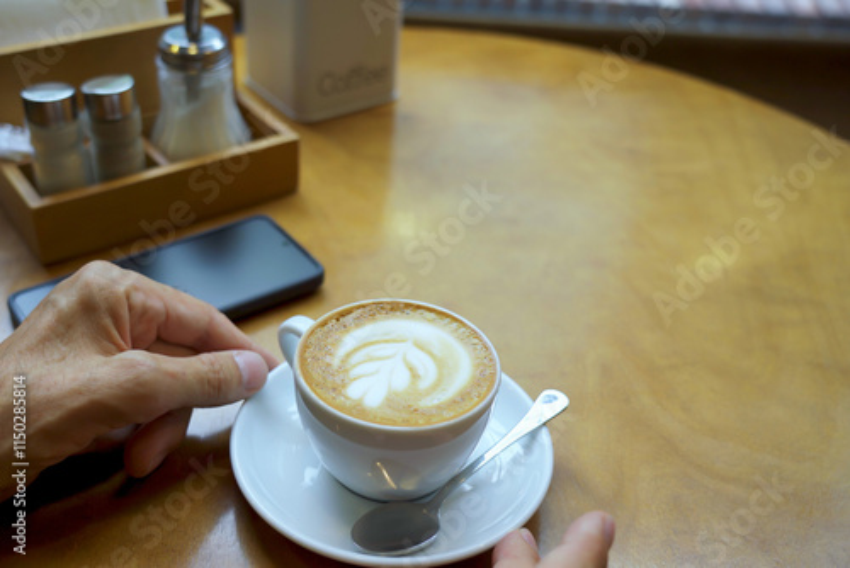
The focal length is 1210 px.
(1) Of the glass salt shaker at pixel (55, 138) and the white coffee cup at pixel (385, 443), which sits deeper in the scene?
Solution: glass salt shaker
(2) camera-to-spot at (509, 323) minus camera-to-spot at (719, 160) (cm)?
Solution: -19.4
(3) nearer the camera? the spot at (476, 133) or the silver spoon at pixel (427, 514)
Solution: silver spoon at pixel (427, 514)
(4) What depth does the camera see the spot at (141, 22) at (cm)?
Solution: 77.6
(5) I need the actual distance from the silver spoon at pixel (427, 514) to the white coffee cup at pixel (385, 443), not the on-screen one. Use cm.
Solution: 4.4
